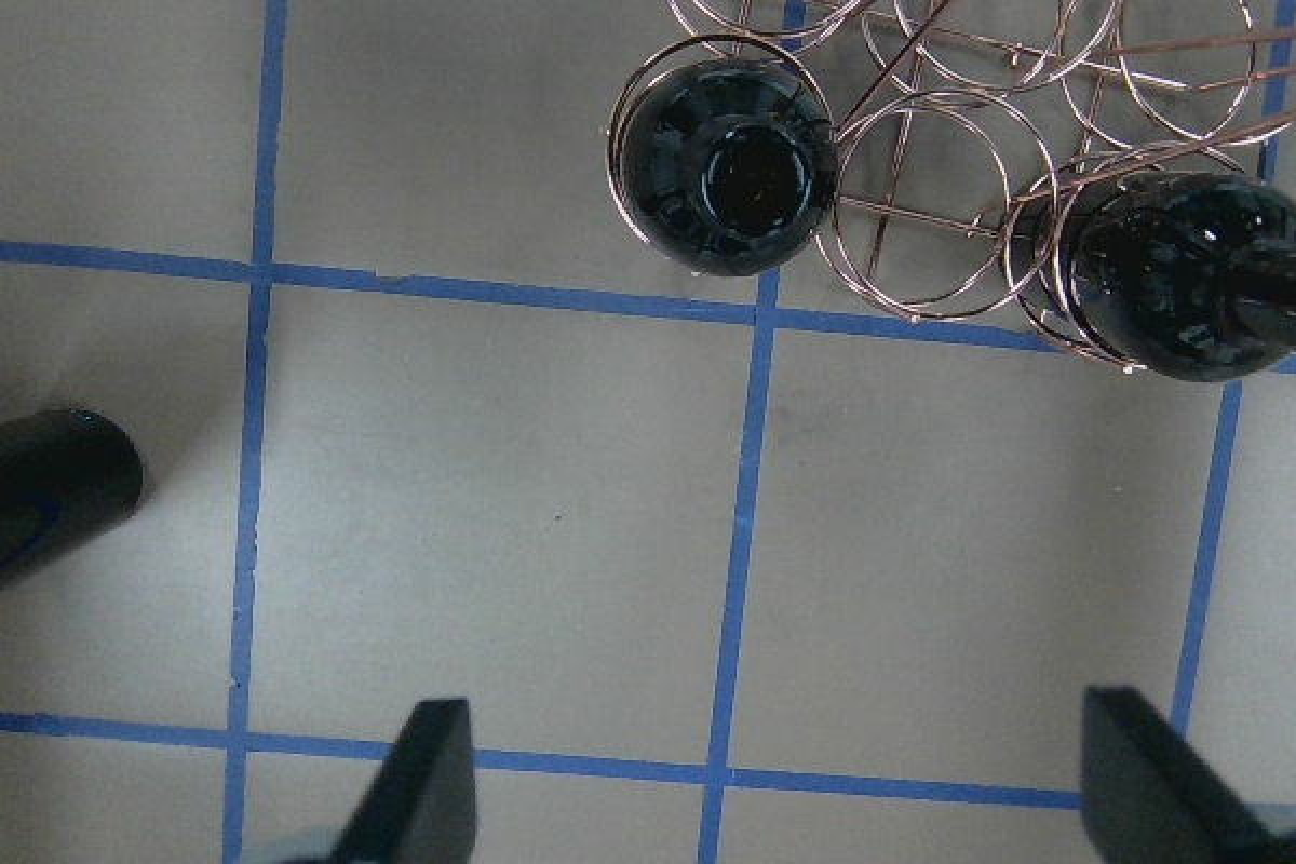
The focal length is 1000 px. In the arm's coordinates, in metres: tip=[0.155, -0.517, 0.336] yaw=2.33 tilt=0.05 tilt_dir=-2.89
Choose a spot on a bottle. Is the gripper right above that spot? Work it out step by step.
Bottle: at (726, 173)
Where the gripper would land: (708, 428)
Error right in the image ≈ -0.002 m
Error up in the image ≈ 0.093 m
Image right, in the arm's axes = (cos(yaw), sin(yaw)) = (cos(2.33), sin(2.33)) = (-0.688, 0.725)
Image up, in the arm's axes = (-sin(yaw), cos(yaw)) = (-0.725, -0.688)
Move = error right · image right + error up · image up = -0.002 · (-0.688, 0.725) + 0.093 · (-0.725, -0.688) = (-0.066, -0.065) m
Goal = tip + move = (0.155, -0.517) + (-0.066, -0.065) = (0.089, -0.582) m
Length of the move = √((-0.066)² + (-0.065)²) = 0.093 m
Lined up (within 0.02 m)? 0.093 ≥ 0.02, so no
